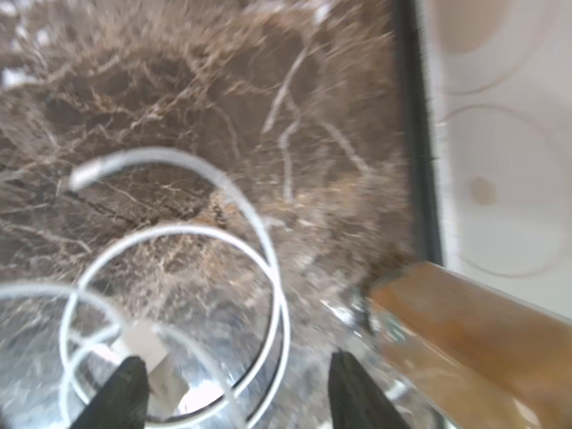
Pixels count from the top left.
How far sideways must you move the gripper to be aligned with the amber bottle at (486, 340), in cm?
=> 8.7cm to the right
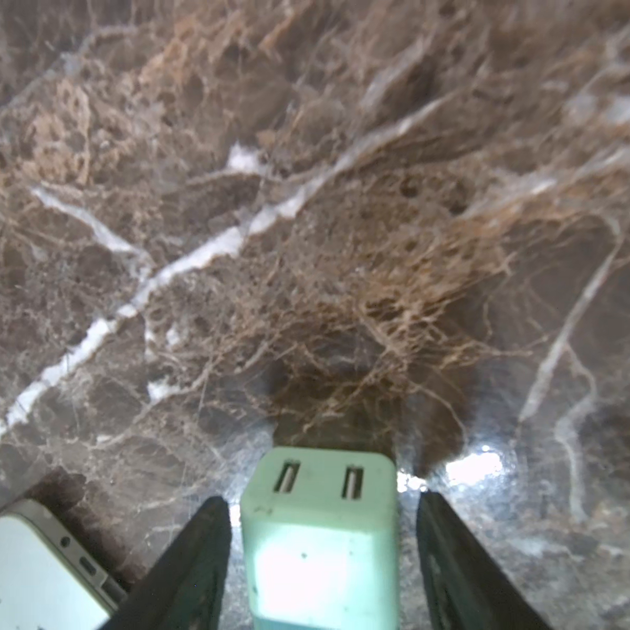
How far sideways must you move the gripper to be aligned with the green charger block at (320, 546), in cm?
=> 0.1cm to the left
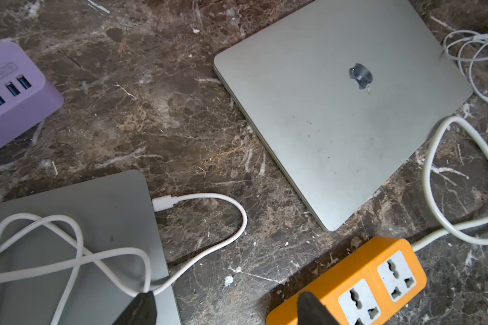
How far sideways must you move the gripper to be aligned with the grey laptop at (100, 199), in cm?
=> 10.4cm to the left
